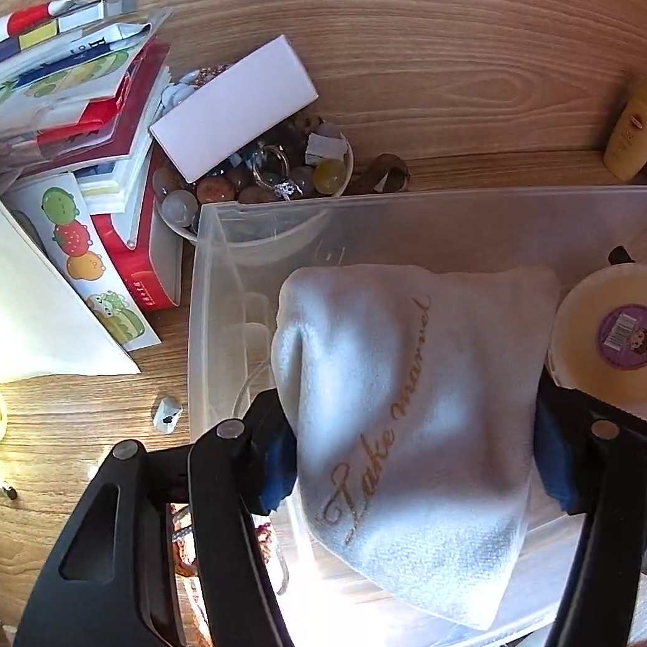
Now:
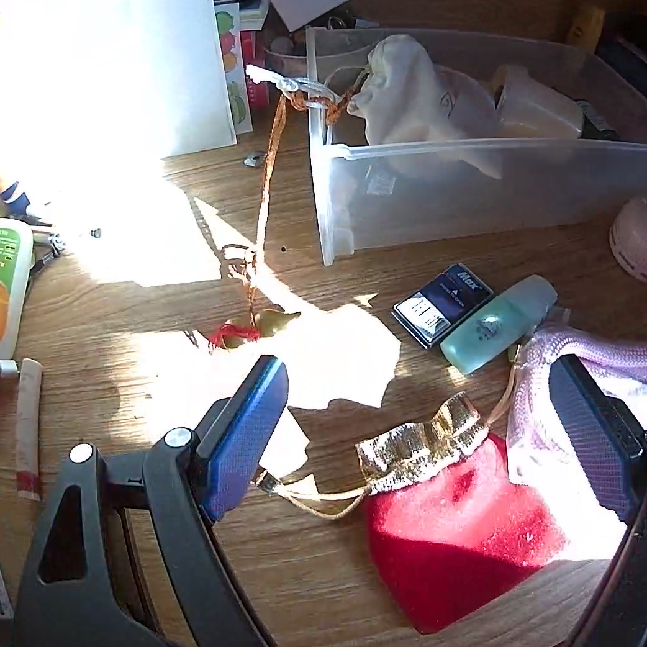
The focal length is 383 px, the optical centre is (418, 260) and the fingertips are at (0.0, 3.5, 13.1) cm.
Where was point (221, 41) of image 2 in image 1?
[66, 241]
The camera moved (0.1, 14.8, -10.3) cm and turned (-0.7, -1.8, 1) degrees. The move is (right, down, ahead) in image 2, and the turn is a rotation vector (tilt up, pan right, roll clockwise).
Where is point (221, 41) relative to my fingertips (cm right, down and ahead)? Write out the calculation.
Same point in image 1: (66, 241)
Lens distortion: too large to triangulate
Depth by eye ≈ 21.4 cm
Right of the camera ≈ -14.1 cm
Down from the camera ≈ -15.6 cm
Offset = (right, down, depth) − fingertips = (-14.1, -15.6, 21.4) − (0.0, 3.5, 13.1) = (-14.1, -19.1, 8.3) cm
Would the fingertips close on that exact spot? no
